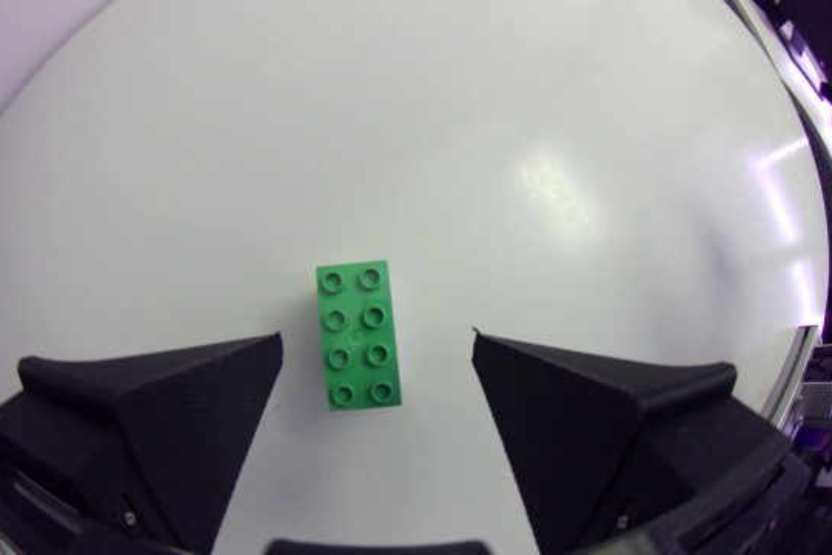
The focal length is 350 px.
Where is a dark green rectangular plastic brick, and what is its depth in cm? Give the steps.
Position in the image: (352, 284)
Endpoints: (350, 263), (364, 407)
Size in pixels = sqrt((364 - 350)**2 + (407 - 263)**2) = 145 px
Actual size ~ 6.2 cm
Depth = focal length * actual size / size in pixels = 350 * 6.2 / 145 = 15.0 cm
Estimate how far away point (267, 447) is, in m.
0.185
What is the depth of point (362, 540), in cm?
17.0
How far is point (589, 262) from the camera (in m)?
0.200
